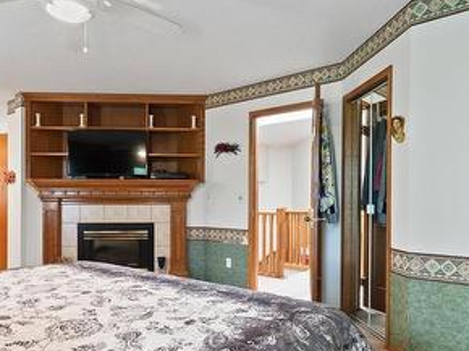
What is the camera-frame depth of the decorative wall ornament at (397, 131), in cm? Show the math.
Opposite edges: (397, 115), (398, 143)
Physical size across the view ≈ 19.6 cm
Apparent size = √((398 - 397)² + (143 - 115)²) = 28 px
Focal length ≈ 400 px
Depth = focal length × physical size / apparent size = 400 × 19.6 / 28 = 280.0 cm
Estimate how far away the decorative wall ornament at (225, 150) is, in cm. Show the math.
Opposite edges: (213, 150), (241, 149)
Physical size across the view ≈ 31.7 cm
Apparent size = √((241 - 213)² + (150 - 149)²) = 28 px
Depth = focal length × physical size / apparent size = 400 × 31.7 / 28 = 452.9 cm
